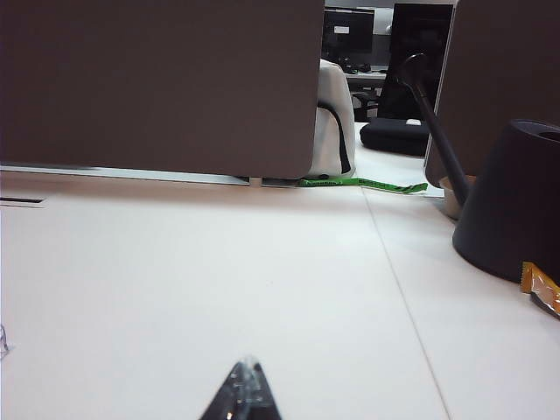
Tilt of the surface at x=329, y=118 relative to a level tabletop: 78°
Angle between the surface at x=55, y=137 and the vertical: 1°
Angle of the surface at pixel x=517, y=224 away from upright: 8°
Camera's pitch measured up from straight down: 67°
